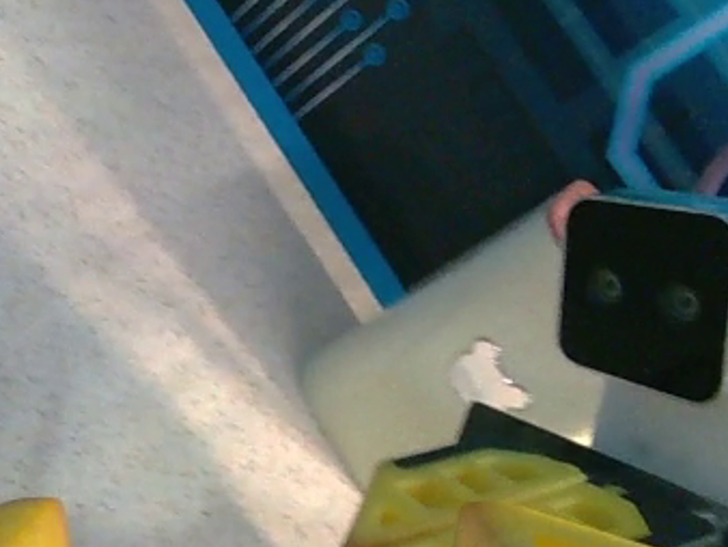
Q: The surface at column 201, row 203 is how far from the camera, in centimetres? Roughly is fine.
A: 58 centimetres.
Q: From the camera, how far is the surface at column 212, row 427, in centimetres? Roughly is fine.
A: 48 centimetres.
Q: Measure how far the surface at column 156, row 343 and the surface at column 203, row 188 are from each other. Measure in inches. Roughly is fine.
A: 6 inches.
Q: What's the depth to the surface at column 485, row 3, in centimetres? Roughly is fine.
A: 68 centimetres.
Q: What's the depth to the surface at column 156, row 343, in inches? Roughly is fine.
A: 19 inches.
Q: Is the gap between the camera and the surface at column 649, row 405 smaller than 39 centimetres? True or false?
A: True.
